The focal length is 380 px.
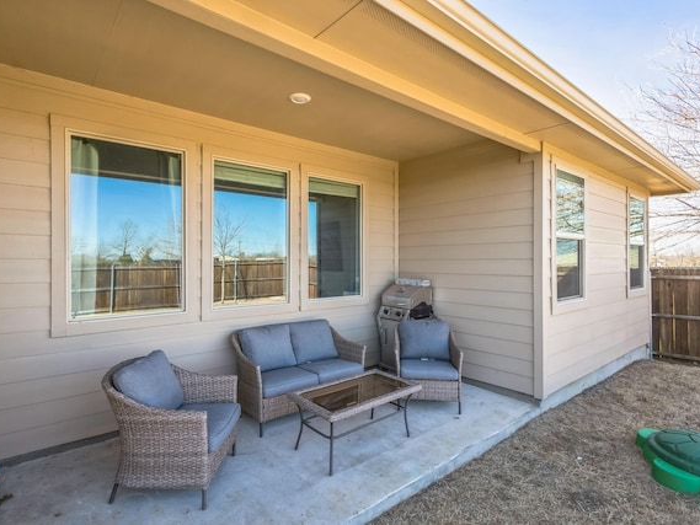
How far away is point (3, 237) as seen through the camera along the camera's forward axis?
2.57 m

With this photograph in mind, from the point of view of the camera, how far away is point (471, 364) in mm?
4374

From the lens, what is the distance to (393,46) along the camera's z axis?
2097 mm

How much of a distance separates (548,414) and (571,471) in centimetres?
103

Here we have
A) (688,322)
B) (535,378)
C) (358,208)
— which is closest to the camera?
(535,378)

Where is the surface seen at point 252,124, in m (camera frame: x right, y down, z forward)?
(-0.98, -1.38, 3.74)

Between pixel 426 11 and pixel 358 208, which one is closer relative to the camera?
pixel 426 11

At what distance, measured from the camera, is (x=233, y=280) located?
12.4ft

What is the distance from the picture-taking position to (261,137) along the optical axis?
389 cm

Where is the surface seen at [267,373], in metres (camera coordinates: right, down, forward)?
(-0.76, 1.01, 3.41)

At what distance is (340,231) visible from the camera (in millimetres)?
4779

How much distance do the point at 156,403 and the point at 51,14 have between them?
2310 mm

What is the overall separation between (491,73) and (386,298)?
2961mm

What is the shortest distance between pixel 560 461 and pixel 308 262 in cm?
296

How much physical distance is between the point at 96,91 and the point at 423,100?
8.33ft

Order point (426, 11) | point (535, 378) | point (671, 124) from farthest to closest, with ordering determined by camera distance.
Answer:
point (671, 124) → point (535, 378) → point (426, 11)

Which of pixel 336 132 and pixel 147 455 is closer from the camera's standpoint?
pixel 147 455

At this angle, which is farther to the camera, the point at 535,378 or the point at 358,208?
the point at 358,208

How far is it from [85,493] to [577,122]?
178 inches

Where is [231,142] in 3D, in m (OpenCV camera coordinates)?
(-1.17, -1.19, 3.69)

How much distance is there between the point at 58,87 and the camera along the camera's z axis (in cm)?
277

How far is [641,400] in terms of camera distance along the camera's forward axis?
425cm

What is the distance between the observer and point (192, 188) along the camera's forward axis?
343 centimetres
